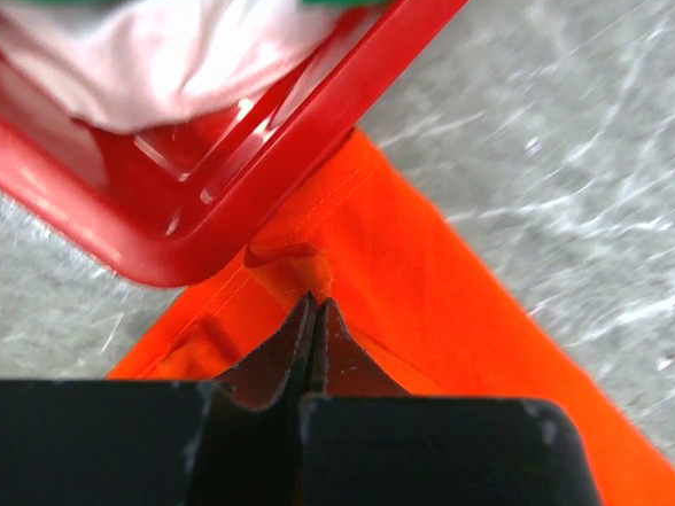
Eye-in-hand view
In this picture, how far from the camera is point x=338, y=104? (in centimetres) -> 11.7 centimetres
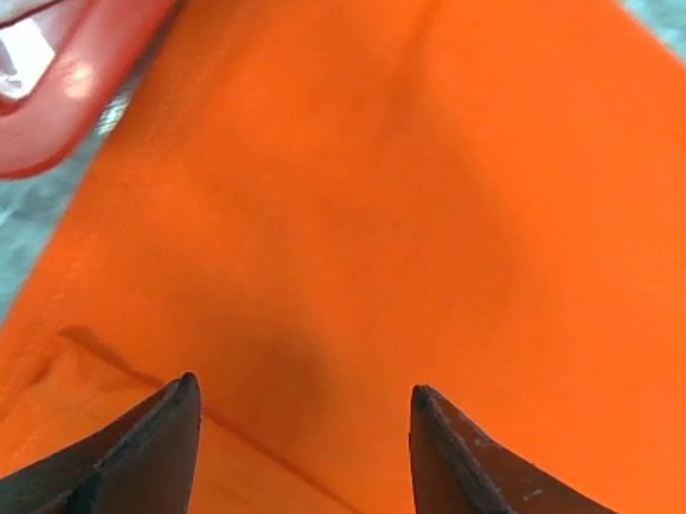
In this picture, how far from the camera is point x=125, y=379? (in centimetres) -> 22.9 centimetres
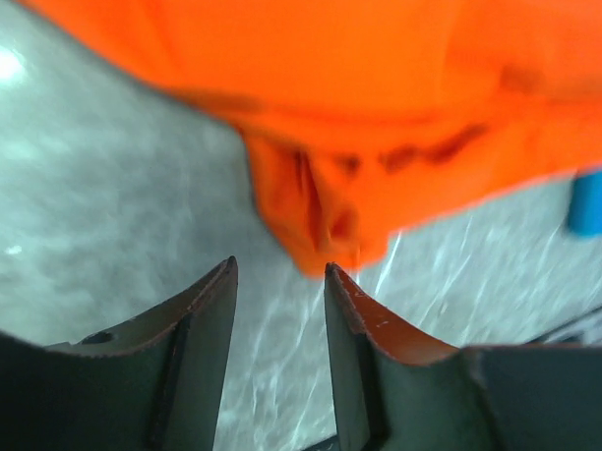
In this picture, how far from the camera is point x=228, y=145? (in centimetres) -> 19.4 centimetres
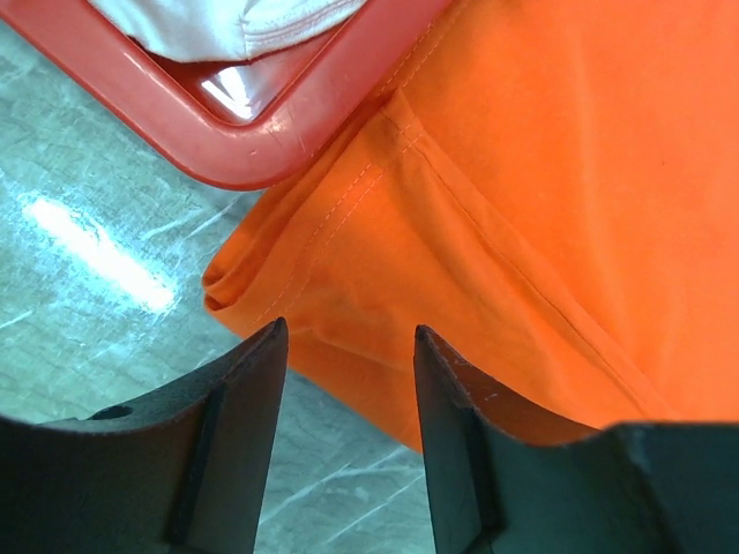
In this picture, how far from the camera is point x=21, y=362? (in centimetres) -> 16.7 centimetres
